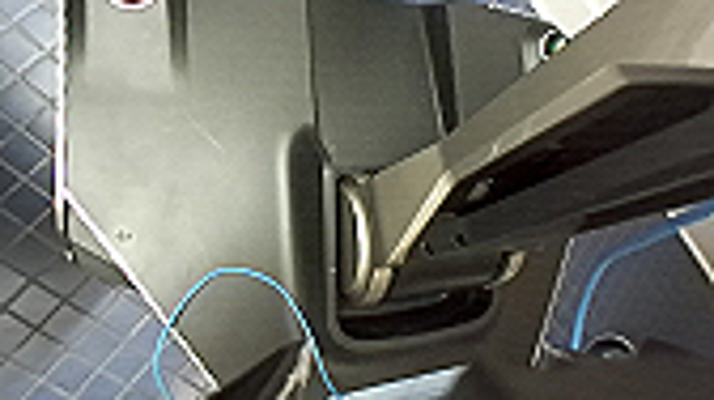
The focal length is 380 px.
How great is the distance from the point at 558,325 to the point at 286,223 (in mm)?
843

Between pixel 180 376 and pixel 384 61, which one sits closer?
pixel 384 61

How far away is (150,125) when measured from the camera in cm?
34.7

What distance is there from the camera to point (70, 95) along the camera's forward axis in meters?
0.321

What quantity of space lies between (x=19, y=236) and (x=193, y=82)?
15.68 inches

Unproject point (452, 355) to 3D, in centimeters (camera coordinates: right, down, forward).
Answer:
(11.7, 16.9, 44.5)

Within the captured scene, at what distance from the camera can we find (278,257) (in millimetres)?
385

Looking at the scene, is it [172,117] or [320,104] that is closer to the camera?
[172,117]

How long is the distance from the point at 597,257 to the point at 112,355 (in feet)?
3.502

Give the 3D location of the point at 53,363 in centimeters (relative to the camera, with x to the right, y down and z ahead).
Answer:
(-44.1, 22.6, 55.8)

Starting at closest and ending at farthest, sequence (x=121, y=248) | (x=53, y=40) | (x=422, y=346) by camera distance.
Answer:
(x=121, y=248) < (x=422, y=346) < (x=53, y=40)

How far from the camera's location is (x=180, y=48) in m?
0.363

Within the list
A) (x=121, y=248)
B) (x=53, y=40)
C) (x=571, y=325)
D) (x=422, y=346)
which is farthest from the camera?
(x=571, y=325)

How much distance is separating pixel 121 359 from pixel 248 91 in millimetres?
483

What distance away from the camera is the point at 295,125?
15.82 inches

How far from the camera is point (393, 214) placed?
301 mm

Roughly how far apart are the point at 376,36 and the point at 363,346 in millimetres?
372

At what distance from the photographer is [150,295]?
0.334 metres

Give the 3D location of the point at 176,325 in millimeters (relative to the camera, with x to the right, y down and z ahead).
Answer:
(-157, 103, 339)

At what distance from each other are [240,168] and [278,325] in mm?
161

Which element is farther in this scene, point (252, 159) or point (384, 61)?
point (384, 61)

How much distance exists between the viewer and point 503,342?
476mm

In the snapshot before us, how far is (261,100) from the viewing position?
1.278 feet
